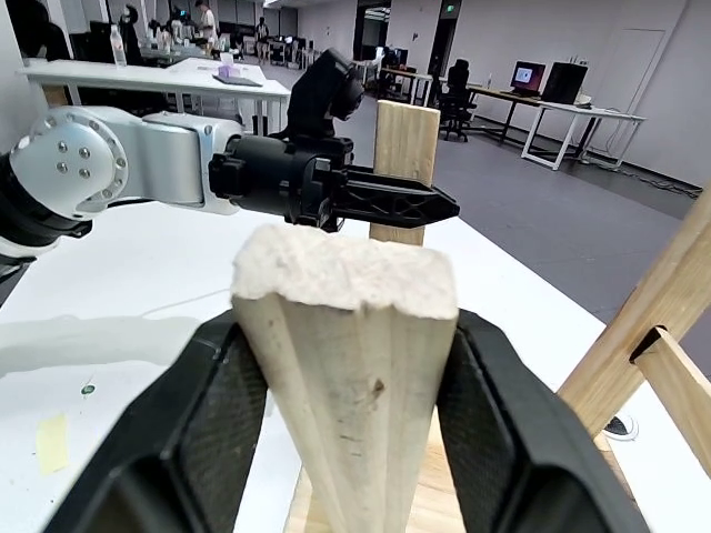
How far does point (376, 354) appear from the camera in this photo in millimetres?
71

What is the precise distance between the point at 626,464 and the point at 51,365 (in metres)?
0.498

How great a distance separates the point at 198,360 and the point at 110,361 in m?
0.312

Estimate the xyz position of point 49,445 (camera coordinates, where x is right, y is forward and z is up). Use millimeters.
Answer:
(-220, 240, -115)

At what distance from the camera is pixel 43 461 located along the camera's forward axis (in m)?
0.231

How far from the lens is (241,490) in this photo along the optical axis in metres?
0.073

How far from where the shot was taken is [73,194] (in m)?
0.212

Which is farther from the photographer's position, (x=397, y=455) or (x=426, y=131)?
(x=426, y=131)

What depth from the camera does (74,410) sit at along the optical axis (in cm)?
26.4

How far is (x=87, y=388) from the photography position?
28.0cm

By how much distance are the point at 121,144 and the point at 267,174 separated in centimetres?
9.0

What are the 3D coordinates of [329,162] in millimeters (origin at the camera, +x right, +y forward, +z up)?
(-15, 202, 74)

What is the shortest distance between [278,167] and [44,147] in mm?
137

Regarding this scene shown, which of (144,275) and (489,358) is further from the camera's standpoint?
(144,275)

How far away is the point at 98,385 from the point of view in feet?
0.930

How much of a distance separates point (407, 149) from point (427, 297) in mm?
160

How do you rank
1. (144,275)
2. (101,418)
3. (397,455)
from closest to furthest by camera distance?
(397,455)
(101,418)
(144,275)

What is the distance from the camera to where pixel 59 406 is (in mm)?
264

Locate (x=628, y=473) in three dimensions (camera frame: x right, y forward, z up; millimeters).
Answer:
(223, 272, -153)

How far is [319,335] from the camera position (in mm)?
68

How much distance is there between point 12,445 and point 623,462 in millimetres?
473

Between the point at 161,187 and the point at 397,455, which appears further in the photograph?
the point at 161,187

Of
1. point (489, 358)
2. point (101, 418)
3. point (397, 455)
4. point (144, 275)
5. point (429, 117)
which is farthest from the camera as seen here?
point (144, 275)
